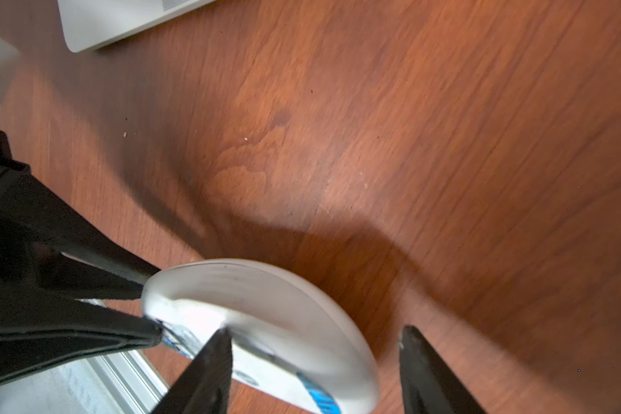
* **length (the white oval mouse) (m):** 0.099
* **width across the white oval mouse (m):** 0.047
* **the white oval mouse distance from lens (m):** 0.101
